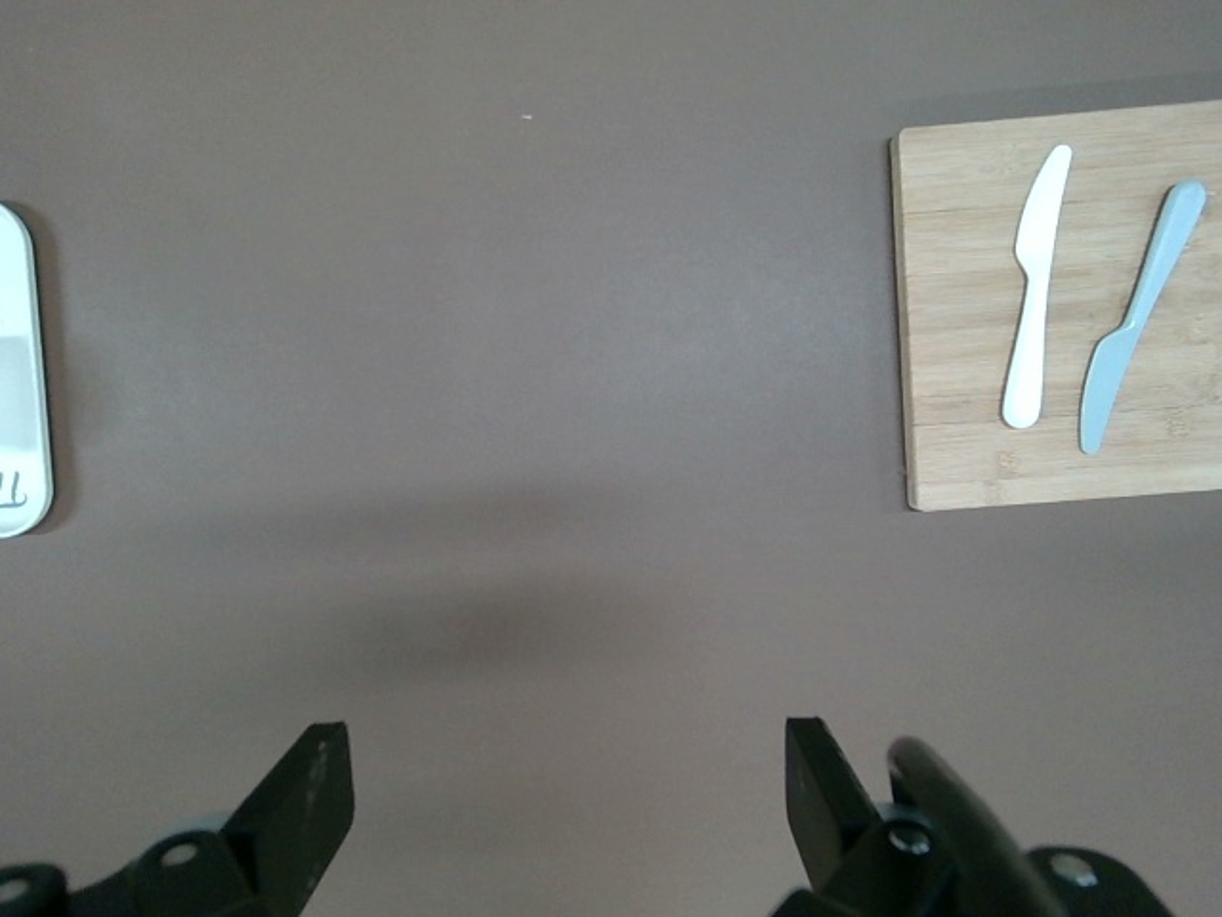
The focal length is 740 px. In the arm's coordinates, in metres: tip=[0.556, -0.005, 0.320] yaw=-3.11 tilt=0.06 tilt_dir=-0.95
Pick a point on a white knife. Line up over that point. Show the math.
White knife: pixel (1041, 211)
Going straight down, the gripper lands at: (610, 519)
Gap right in the picture ≈ 0.267 m
Gap up in the picture ≈ 0.190 m
Picture right, in the arm's axes = (cos(yaw), sin(yaw)) = (cos(-3.11), sin(-3.11)) = (-1.000, -0.032)
Picture up, in the arm's axes = (-sin(yaw), cos(yaw)) = (0.032, -1.000)
Move = gap right · picture right + gap up · picture up = 0.267 · (-1.000, -0.032) + 0.190 · (0.032, -1.000) = (-0.261, -0.199) m
Target = tip + move = (0.556, -0.005) + (-0.261, -0.199) = (0.295, -0.204) m
Length of the move = √((-0.261)² + (-0.199)²) = 0.328 m
Lined up before the move (within 0.02 m)? 0.328 ≥ 0.02, so no
